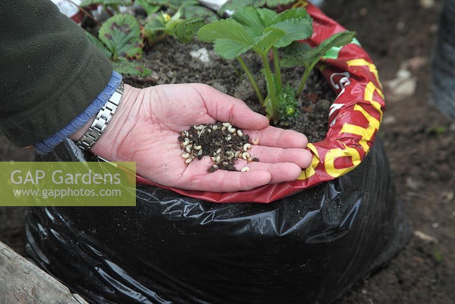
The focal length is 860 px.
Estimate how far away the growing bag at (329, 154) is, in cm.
80.0
